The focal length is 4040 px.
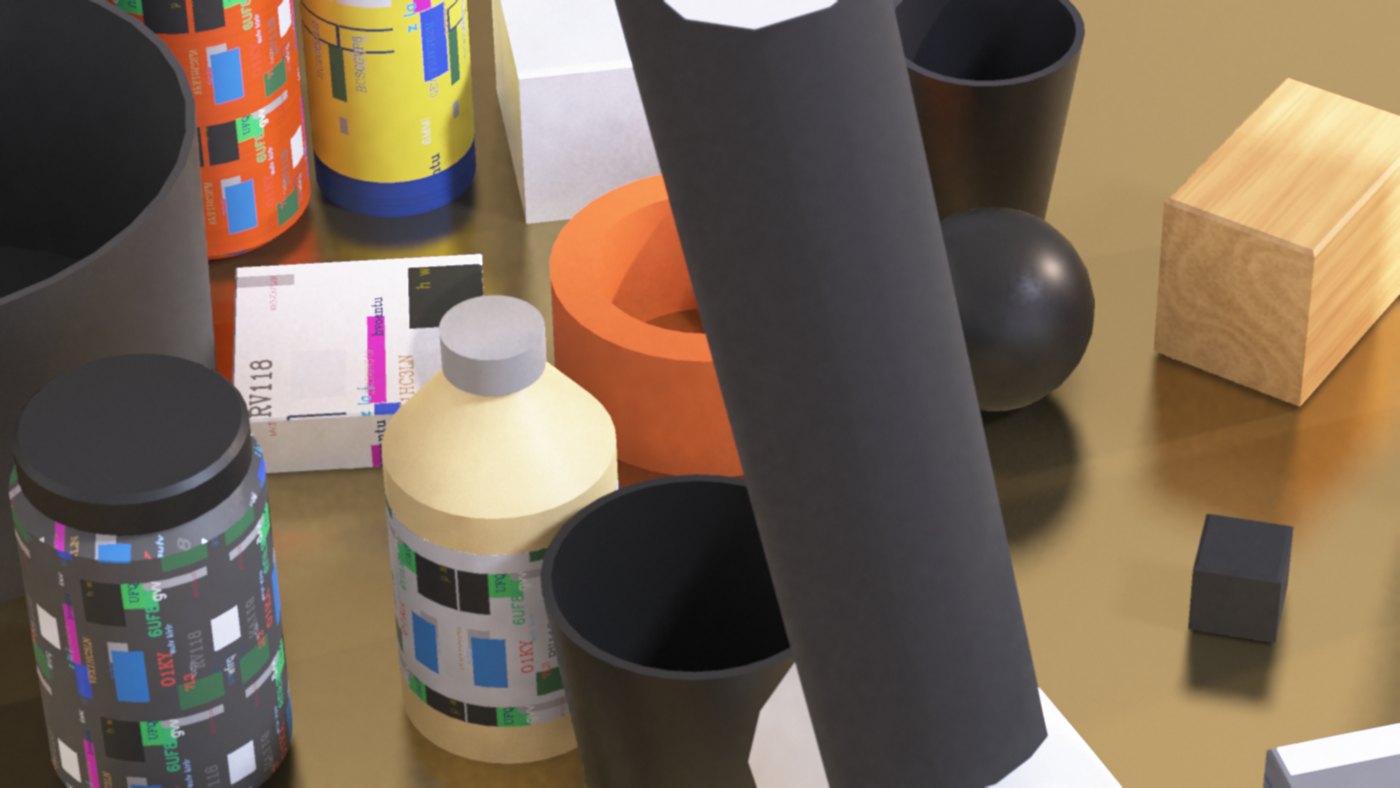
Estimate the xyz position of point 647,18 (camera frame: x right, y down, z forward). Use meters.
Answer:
(-0.010, -0.075, 0.806)

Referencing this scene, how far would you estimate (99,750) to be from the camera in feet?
3.837

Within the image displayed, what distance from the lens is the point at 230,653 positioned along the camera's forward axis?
115.5cm

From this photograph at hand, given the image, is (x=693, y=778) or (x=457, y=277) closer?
(x=693, y=778)

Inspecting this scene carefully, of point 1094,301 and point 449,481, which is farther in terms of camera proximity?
point 1094,301

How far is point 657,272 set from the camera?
4.476 ft

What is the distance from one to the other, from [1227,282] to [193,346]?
0.336 metres

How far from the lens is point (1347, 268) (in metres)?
1.323

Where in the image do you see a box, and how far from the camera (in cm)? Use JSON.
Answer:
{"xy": [339, 351], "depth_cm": 132.6}

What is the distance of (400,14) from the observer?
4.499 ft

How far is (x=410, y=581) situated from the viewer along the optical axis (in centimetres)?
117.8

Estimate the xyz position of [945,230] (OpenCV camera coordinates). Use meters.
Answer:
(0.079, -0.053, 1.307)

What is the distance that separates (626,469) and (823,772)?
33.2 cm

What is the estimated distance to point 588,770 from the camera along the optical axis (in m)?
1.150

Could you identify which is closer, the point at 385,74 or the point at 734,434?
the point at 734,434

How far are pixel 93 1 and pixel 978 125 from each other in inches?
11.66

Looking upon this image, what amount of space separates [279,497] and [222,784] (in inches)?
5.82

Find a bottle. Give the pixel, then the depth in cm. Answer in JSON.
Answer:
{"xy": [488, 531], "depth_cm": 115.0}

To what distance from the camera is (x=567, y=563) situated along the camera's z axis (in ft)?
3.742
